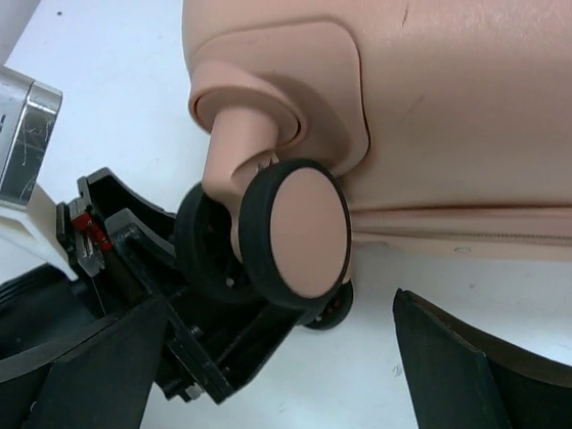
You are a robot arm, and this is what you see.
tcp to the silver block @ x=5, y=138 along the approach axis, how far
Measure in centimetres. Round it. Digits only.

3

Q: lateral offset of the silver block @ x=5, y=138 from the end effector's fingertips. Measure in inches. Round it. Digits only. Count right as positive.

-4

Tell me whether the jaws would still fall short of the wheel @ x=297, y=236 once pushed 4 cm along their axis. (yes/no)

no

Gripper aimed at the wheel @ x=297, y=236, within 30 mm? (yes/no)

yes

